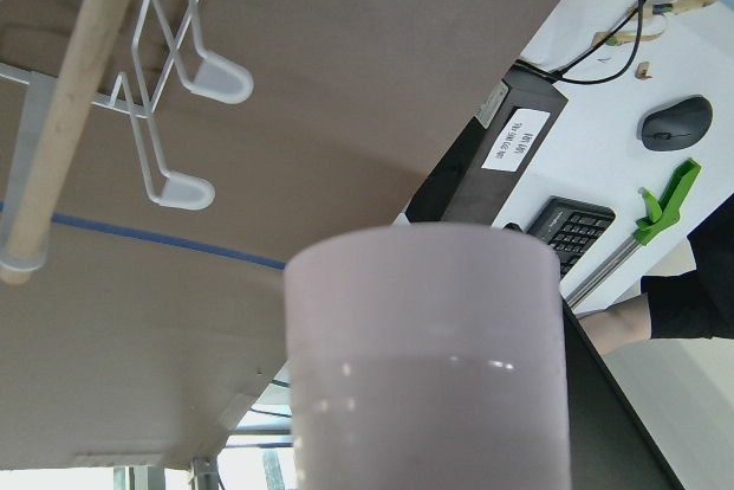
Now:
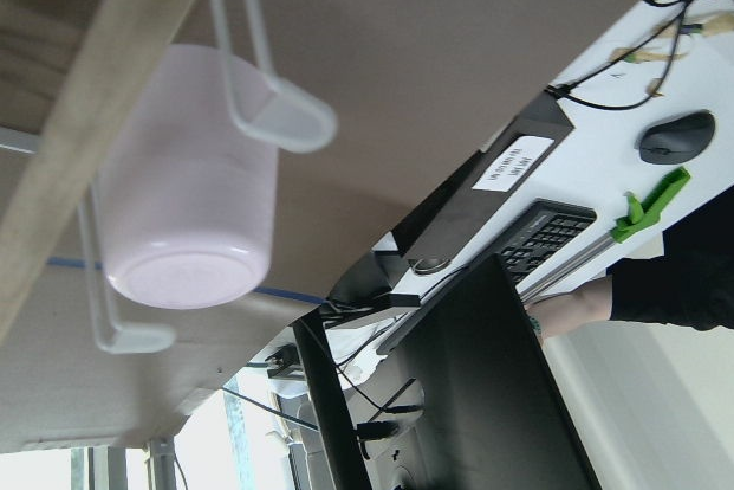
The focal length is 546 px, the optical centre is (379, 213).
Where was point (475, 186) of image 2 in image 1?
[484, 165]
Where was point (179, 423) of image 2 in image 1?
[221, 439]
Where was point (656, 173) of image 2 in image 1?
[666, 167]
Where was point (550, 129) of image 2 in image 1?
[544, 101]
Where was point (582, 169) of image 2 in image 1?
[589, 162]
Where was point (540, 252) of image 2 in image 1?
[565, 257]
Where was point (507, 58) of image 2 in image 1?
[487, 14]
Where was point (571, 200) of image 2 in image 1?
[586, 198]
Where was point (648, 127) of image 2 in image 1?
[646, 115]
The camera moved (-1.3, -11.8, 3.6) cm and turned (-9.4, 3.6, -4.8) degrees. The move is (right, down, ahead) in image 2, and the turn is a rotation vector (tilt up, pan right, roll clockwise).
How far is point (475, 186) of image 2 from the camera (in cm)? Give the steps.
Same point in image 1: (484, 165)
Lens distortion: small
Corrected for the turn = (484, 165) rotated by (9.4, -3.6, 4.8) degrees = (459, 81)
Disparity in y = 81 - 186 = -105 px
Pixels from centre = 81 - 213 = -132 px
Depth = (focal length * move down - pixels from centre * move ahead) / disparity = (546 * (-11.8) - (-132) * 3.6) / (-105) = (-6442.8 - (-475.2)) / (-105) = -5967.6 / (-105) = 56.8 cm
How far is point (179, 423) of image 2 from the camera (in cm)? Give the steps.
Same point in image 1: (221, 439)
Lens distortion: small
Corrected for the turn = (221, 439) rotated by (9.4, -3.6, 4.8) degrees = (178, 329)
Disparity in y = 329 - 423 = -94 px
Pixels from centre = 329 - 213 = 116 px
Depth = (focal length * move down - pixels from centre * move ahead) / disparity = (546 * (-11.8) - 116 * 3.6) / (-94) = (-6442.8 - 417.6) / (-94) = -6860.4 / (-94) = 73.0 cm
